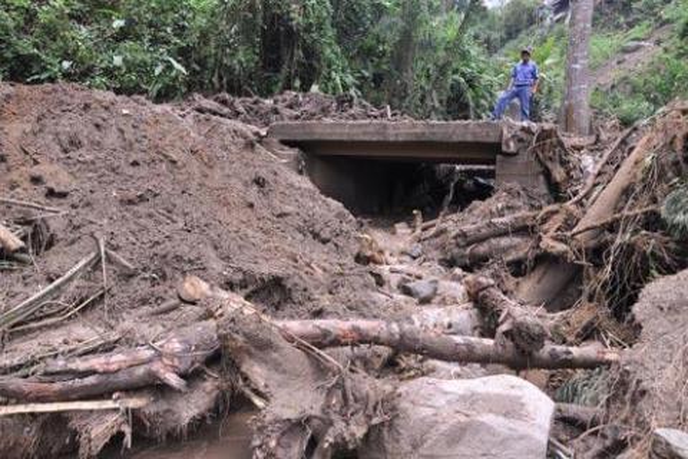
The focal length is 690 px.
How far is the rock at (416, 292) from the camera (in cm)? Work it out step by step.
Endpoints: (398, 286), (438, 286)
Real size ≈ 33.6 cm
Size in the image = 438 - 398 = 40 px
Depth = focal length * real size / size in the image = 690 * 33.6 / 40 = 579.6 cm
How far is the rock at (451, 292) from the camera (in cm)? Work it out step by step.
Endpoints: (435, 298), (468, 298)
Real size ≈ 28.1 cm
Size in the image = 468 - 435 = 33 px
Depth = focal length * real size / size in the image = 690 * 28.1 / 33 = 587.5 cm
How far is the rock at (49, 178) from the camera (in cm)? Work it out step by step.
Endpoints: (30, 180), (74, 180)
Real size ≈ 31.4 cm
Size in the image = 74 - 30 = 44 px
Depth = focal length * real size / size in the image = 690 * 31.4 / 44 = 492.4 cm
